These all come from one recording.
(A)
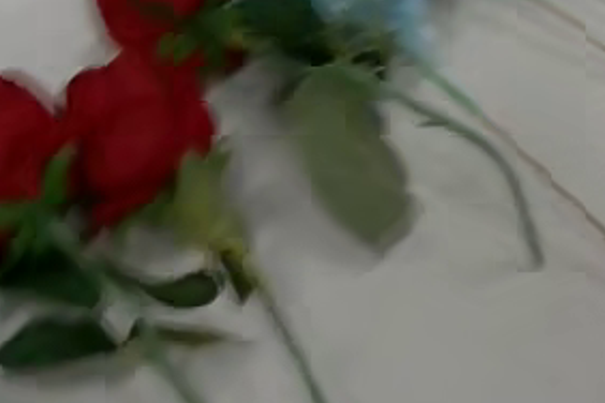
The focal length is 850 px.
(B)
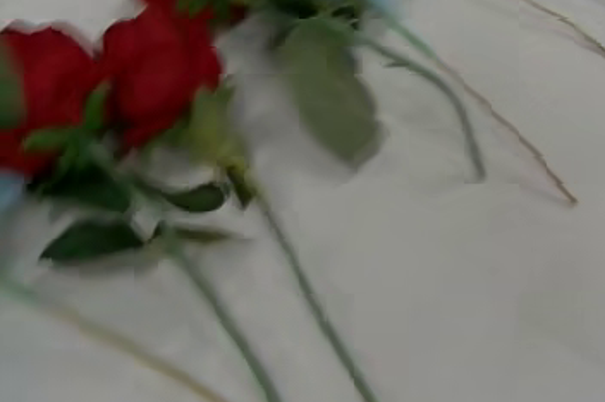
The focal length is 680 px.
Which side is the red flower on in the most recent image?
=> left
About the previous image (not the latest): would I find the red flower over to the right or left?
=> left
